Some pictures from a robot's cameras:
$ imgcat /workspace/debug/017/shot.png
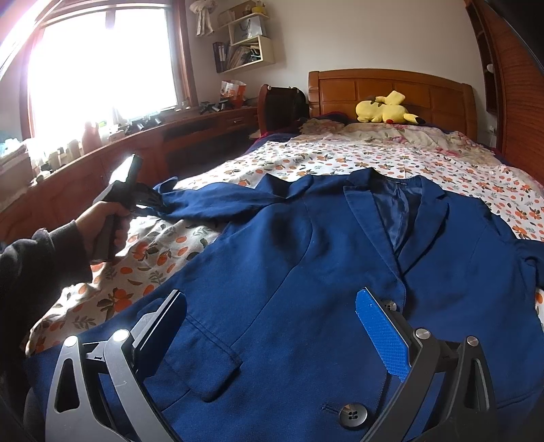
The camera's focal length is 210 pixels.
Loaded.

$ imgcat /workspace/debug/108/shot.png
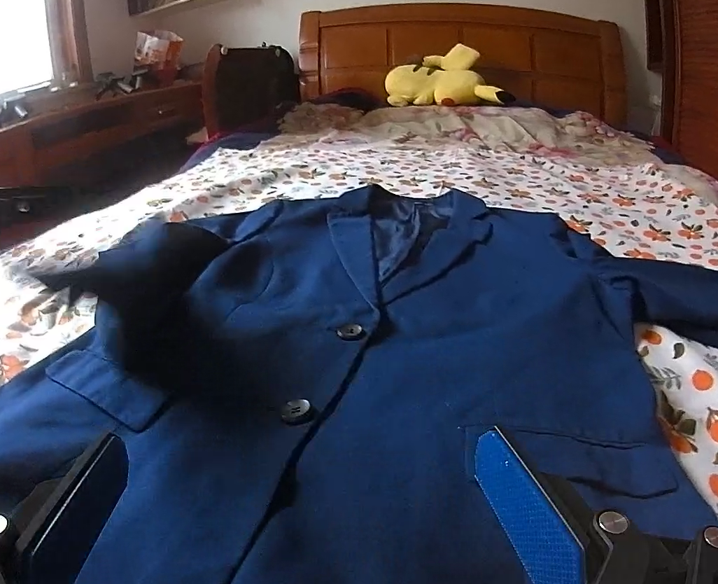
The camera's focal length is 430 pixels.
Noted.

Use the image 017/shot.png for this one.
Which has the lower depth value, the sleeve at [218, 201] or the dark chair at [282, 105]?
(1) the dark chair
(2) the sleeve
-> (2)
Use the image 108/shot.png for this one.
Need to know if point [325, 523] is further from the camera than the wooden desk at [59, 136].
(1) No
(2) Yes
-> (1)
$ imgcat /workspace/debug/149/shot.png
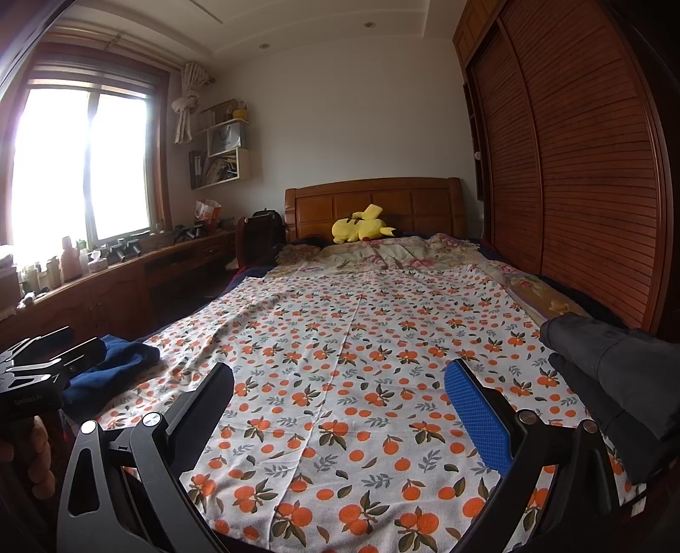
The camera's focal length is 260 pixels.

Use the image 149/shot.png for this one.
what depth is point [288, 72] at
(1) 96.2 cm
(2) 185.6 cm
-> (2)
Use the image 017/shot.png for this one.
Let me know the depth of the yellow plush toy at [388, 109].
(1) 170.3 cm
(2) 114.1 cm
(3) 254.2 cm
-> (2)
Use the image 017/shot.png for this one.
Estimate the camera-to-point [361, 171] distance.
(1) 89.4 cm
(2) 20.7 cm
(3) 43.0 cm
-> (3)
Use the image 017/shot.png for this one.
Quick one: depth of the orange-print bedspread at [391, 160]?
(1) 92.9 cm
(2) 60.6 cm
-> (2)
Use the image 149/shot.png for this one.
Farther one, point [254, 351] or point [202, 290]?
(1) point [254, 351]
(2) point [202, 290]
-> (2)
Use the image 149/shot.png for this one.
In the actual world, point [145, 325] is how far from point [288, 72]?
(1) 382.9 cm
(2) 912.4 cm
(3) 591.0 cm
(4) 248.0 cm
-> (4)
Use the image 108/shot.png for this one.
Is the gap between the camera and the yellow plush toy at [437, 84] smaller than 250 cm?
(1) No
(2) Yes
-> (2)
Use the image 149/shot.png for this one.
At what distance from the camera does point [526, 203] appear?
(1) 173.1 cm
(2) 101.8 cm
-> (2)
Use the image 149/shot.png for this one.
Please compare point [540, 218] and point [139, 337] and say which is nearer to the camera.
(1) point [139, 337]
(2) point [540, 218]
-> (2)
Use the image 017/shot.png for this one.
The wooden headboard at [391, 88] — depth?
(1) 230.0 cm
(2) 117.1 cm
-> (2)
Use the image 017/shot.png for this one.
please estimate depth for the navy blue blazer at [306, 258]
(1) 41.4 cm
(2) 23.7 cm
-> (2)
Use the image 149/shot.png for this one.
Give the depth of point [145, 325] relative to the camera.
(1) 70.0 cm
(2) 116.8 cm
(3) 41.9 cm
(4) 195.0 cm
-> (2)
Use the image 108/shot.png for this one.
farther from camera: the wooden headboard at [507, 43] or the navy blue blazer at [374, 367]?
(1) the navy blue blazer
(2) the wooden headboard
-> (2)
